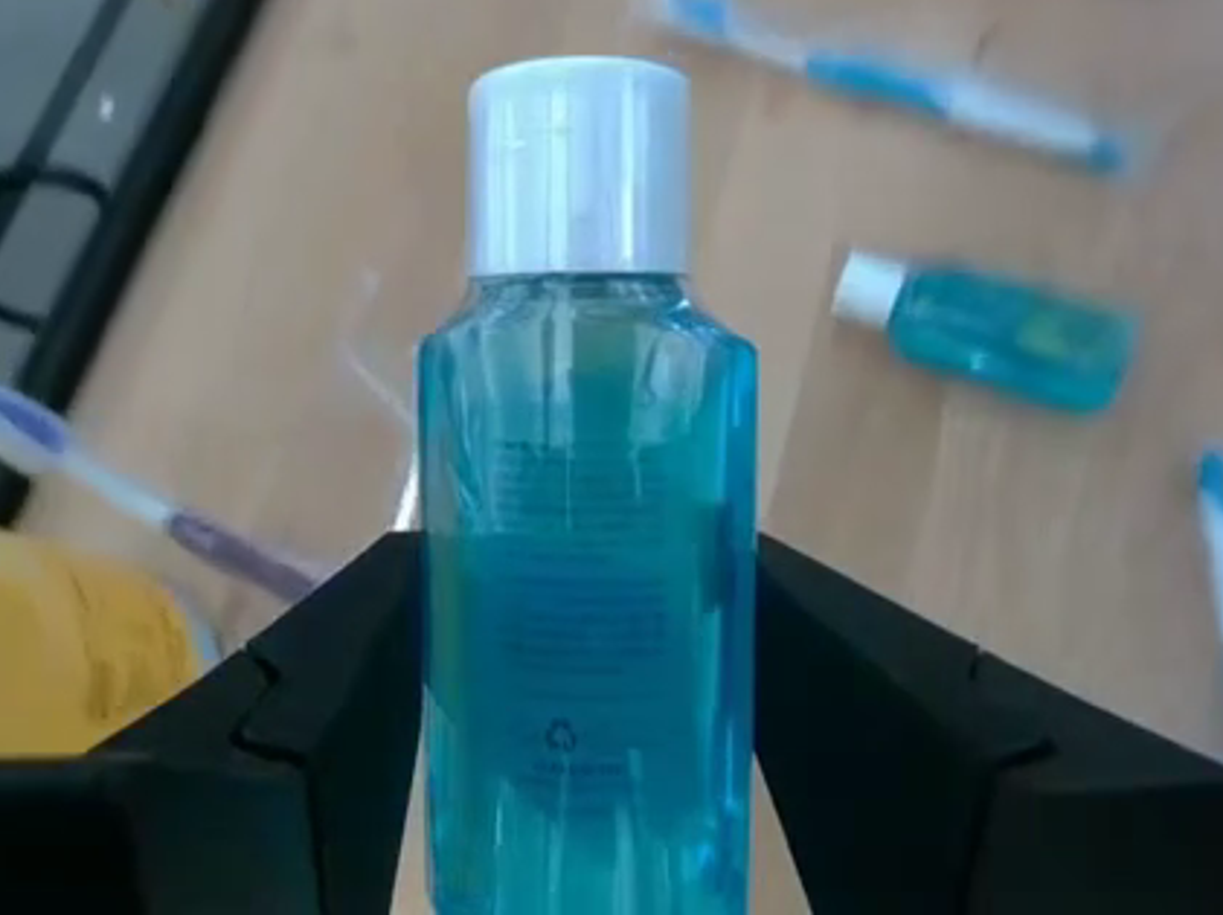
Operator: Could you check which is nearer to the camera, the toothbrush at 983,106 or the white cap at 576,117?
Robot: Should be the white cap.
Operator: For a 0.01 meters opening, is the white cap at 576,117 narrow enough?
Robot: no
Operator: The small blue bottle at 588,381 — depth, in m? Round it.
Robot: 0.09 meters, roughly.
